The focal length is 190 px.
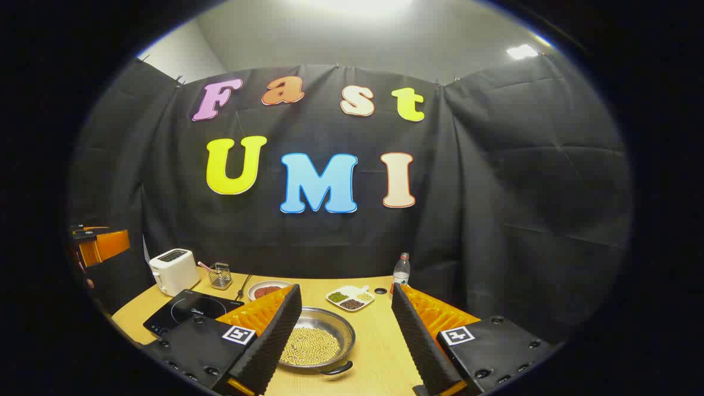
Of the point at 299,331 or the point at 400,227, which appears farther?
the point at 400,227

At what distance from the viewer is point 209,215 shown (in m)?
0.74

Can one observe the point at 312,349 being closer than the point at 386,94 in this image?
Yes

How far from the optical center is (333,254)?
85.4cm

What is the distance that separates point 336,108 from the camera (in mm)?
879

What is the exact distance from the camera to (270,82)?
0.80 metres

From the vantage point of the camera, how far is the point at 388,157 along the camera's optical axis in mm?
921

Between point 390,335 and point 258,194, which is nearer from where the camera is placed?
point 390,335

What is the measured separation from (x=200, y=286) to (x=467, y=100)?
1.73 meters

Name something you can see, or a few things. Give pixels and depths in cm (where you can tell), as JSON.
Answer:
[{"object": "induction cooktop", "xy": [187, 312]}, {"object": "pot", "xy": [315, 345], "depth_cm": 34.9}, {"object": "table", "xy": [377, 369]}]

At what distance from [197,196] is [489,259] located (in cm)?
144.2

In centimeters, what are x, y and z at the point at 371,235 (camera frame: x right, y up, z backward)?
(9.5, -20.3, -89.5)

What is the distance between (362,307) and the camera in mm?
574

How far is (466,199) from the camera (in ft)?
2.75

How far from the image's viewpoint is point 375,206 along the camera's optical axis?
0.90m

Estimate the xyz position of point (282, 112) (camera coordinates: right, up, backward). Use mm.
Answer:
(-343, 487, -816)

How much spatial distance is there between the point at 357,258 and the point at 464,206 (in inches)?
24.28

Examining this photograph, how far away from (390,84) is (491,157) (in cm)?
73.7
